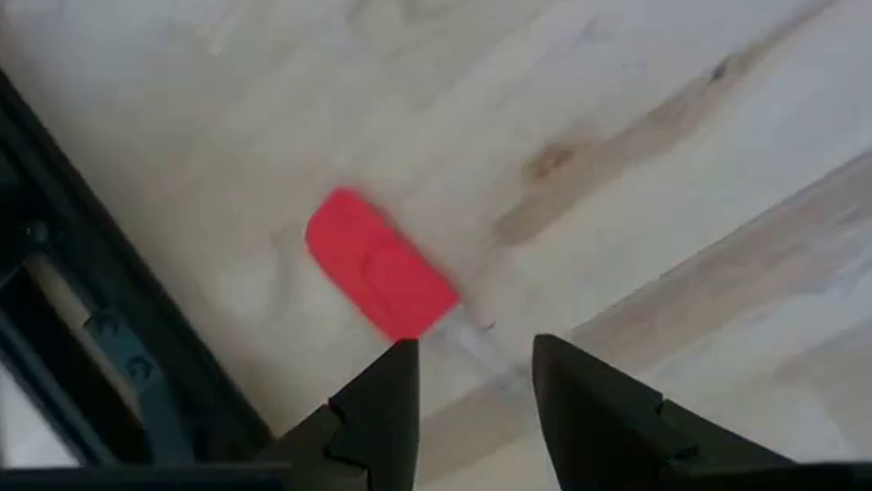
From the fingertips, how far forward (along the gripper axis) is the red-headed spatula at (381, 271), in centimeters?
Looks like 9.9 centimeters.
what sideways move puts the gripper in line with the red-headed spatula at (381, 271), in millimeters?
For the red-headed spatula at (381, 271): 28 millimeters left.
